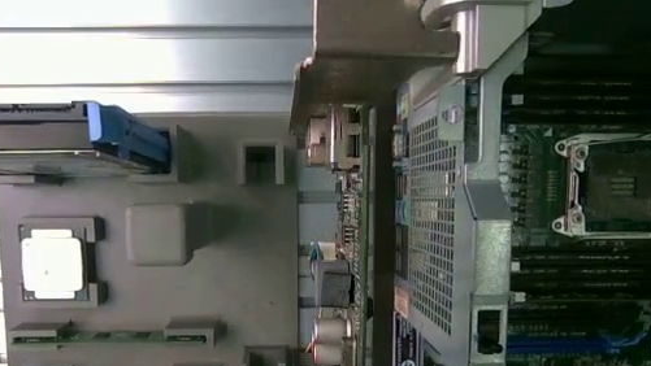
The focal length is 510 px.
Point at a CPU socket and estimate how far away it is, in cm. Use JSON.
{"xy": [625, 177], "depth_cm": 36.5}
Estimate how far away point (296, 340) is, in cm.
38.8
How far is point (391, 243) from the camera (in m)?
0.37
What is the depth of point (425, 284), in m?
0.30
